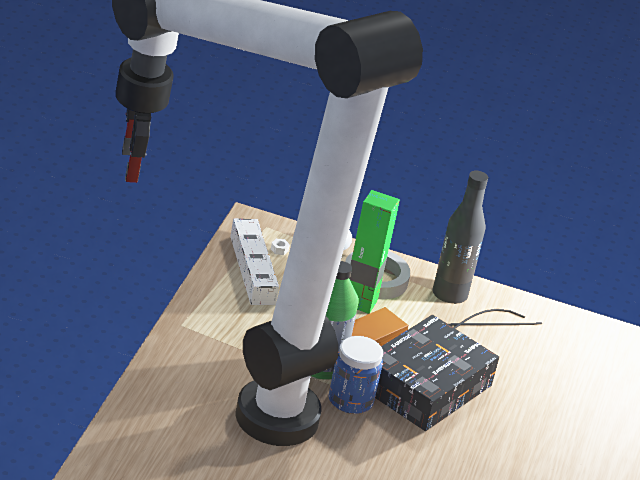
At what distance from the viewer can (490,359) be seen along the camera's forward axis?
3026mm

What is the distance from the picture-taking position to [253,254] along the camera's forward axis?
3.19 meters

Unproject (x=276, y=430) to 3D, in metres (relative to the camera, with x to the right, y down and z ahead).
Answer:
(-0.062, 0.274, 2.857)

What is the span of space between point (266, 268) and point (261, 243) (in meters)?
0.07

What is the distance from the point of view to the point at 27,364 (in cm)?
419.1

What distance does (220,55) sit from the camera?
5369mm

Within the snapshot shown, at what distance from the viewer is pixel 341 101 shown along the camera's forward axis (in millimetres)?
2545

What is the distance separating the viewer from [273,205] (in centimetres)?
482.2

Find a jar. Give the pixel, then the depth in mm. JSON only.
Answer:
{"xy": [356, 375], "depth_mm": 2914}

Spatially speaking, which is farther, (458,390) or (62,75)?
(62,75)

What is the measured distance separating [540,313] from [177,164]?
1.83 m

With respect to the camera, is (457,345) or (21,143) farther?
(21,143)

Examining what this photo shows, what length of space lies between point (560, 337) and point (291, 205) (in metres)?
1.71

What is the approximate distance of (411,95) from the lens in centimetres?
535.6

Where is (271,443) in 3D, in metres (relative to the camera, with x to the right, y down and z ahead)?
(-0.070, 0.294, 2.870)

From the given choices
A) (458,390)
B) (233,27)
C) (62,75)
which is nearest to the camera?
(233,27)

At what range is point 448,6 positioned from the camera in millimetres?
5808

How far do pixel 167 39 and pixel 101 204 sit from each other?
6.053 ft
